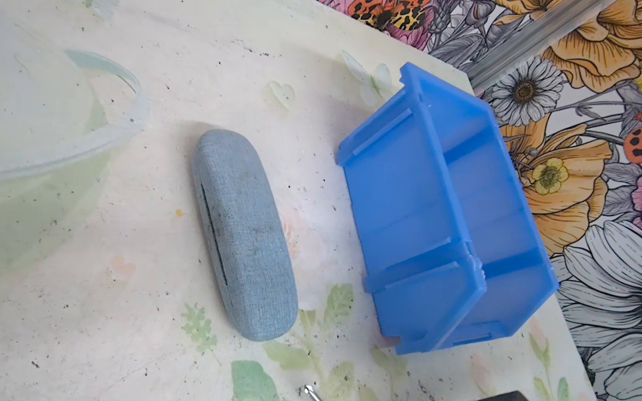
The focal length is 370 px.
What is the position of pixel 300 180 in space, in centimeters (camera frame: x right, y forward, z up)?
(-2.4, 37.4, 1.8)

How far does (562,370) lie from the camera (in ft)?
1.898

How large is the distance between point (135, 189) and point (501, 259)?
14.59 inches

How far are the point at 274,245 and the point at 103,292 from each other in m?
0.121

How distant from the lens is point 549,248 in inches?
29.82

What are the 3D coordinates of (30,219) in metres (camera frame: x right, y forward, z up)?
(-0.179, 0.205, -0.011)

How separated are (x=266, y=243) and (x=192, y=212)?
0.065 m

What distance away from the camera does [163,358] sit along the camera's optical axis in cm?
22.2

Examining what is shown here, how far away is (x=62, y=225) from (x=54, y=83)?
10.3 cm

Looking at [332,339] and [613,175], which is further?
[613,175]

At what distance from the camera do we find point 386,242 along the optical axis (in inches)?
14.50

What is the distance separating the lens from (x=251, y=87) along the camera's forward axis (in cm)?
38.3

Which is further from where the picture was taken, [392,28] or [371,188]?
[392,28]

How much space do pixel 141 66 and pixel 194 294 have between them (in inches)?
7.35

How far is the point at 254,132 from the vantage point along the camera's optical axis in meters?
0.360

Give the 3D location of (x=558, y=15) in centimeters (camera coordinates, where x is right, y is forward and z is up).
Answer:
(42.0, 76.1, 30.7)

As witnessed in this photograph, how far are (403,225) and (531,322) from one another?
35.4 centimetres

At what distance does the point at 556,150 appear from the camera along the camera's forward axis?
0.767 meters

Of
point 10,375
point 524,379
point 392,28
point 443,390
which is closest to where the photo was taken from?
point 10,375

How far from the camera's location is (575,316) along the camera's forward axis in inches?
28.25

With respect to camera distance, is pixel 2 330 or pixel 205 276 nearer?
pixel 2 330

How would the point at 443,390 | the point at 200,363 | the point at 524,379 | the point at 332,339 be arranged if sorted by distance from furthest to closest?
the point at 524,379, the point at 443,390, the point at 332,339, the point at 200,363

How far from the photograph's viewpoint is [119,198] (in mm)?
246
